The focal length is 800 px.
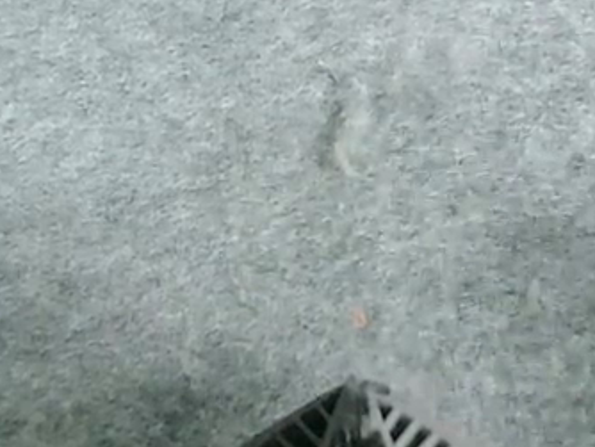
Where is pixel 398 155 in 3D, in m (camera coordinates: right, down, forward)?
(0.031, -0.021, 0.251)

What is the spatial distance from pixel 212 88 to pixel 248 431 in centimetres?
12.7

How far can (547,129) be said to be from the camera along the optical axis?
0.25 meters

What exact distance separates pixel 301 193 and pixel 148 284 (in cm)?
5.2

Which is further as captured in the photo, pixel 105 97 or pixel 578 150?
pixel 105 97

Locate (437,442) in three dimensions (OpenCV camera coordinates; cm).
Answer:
(2.0, 3.1, 11.1)

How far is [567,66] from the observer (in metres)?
0.27

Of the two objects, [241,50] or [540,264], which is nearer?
[540,264]

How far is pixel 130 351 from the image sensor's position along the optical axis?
0.718 ft

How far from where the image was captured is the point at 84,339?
0.22 meters

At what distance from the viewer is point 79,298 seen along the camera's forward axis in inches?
9.13

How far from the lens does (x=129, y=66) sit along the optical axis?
291mm

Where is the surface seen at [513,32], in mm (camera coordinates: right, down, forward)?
(76, -67, 279)

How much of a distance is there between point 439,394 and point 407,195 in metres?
0.07

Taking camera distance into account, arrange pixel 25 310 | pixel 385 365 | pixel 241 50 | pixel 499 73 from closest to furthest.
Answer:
pixel 385 365 < pixel 25 310 < pixel 499 73 < pixel 241 50

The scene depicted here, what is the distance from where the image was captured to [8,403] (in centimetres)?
21.4

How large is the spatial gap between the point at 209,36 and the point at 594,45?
0.14m

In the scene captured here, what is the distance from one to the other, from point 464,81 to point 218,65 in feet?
0.28

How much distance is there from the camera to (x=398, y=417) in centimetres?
12.0

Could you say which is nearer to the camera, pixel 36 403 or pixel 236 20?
pixel 36 403

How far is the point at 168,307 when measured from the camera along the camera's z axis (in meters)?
0.23

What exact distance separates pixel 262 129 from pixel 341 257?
5.9 centimetres

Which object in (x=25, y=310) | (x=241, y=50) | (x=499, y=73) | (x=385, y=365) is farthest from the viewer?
(x=241, y=50)
